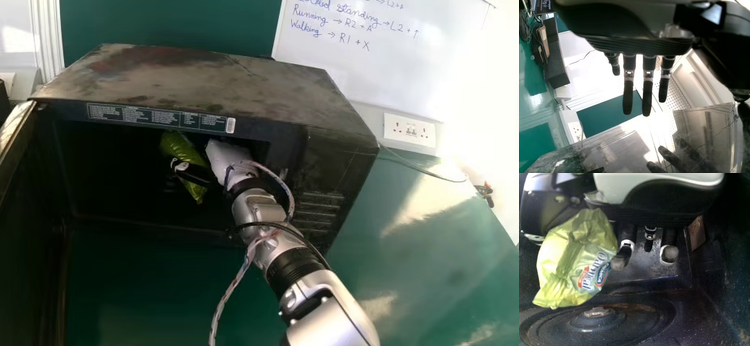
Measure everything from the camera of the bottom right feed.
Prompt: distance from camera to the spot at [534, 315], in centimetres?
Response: Approx. 16.2cm.

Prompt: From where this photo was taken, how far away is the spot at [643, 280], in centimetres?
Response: Approx. 33.0cm.

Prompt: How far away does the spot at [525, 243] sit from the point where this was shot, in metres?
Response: Approx. 0.208m.

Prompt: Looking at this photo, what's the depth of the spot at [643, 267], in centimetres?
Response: Approx. 33.7cm.

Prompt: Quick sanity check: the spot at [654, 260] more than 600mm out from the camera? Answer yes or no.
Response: No.

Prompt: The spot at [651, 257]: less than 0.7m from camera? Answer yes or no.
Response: Yes.

